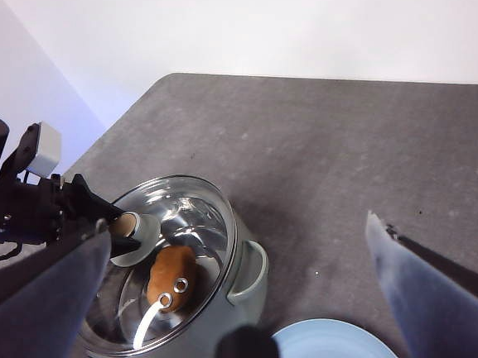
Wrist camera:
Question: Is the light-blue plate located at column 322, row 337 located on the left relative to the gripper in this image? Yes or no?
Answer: No

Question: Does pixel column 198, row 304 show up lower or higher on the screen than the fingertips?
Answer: Lower

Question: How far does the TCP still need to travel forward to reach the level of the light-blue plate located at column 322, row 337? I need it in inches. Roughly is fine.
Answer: 9

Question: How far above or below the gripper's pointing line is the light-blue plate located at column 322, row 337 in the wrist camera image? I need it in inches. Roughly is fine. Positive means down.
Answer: 11

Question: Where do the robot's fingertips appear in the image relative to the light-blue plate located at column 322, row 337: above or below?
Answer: Above

